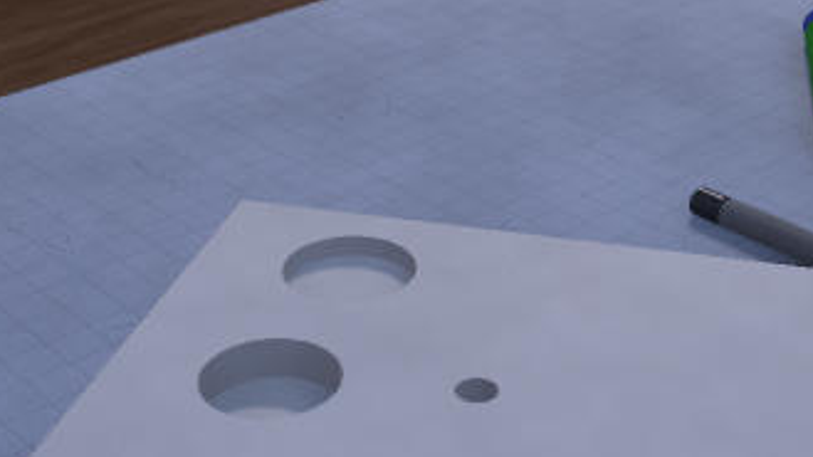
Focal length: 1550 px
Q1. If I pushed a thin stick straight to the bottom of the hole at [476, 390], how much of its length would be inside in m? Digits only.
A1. 0.005

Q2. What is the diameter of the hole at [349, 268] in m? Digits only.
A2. 0.028

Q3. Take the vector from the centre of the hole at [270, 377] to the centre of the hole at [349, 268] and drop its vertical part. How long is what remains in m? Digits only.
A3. 0.042

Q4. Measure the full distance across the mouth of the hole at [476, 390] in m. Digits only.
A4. 0.008

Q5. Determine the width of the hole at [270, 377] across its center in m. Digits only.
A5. 0.027

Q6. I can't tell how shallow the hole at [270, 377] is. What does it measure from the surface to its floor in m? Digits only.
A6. 0.009

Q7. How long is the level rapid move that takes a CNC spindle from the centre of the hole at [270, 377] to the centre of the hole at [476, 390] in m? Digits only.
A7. 0.038

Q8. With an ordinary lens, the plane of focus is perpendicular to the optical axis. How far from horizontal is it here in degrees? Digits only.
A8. 62

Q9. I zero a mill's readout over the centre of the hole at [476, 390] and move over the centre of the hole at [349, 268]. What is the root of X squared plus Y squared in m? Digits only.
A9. 0.052

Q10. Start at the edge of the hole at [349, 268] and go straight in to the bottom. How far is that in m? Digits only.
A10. 0.005

